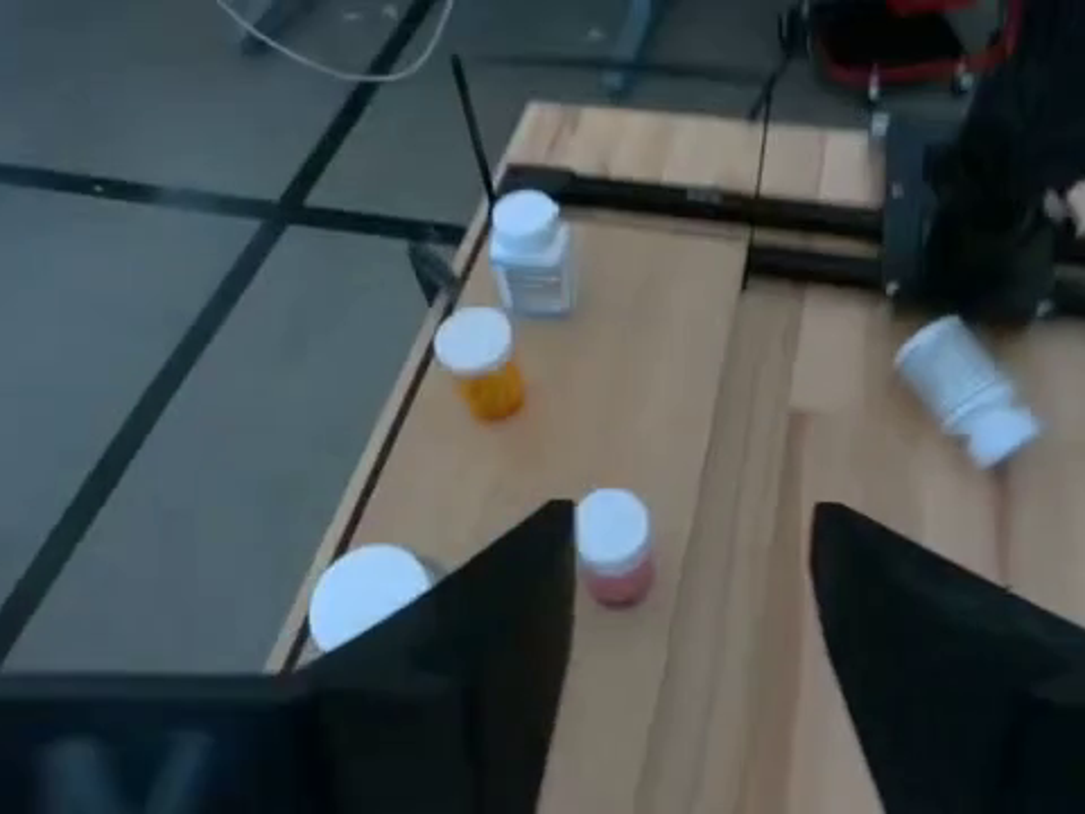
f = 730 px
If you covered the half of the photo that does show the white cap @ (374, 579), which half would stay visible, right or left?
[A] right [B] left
[A]
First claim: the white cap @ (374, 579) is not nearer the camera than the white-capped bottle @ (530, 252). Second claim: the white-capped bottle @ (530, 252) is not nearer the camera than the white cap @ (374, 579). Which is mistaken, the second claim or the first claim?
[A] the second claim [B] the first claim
[B]
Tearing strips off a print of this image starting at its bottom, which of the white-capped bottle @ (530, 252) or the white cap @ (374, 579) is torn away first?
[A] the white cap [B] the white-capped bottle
[A]
